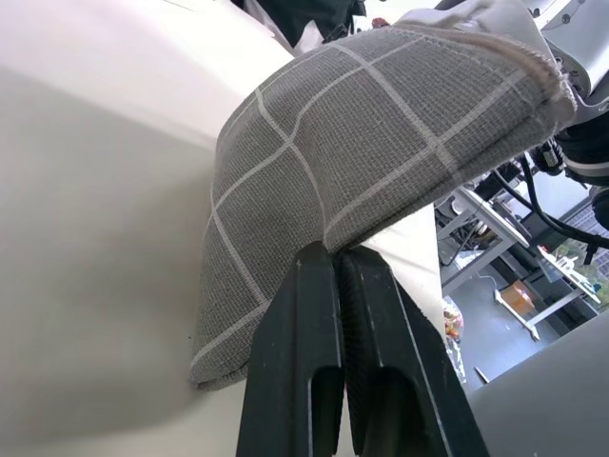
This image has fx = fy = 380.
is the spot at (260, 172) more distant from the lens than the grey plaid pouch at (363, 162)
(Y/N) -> Y
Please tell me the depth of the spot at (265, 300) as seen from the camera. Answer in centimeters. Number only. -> 10.6
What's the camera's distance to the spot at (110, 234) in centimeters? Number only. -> 12.9
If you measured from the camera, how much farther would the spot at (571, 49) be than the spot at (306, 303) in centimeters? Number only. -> 13.1
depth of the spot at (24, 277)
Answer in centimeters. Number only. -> 10.2
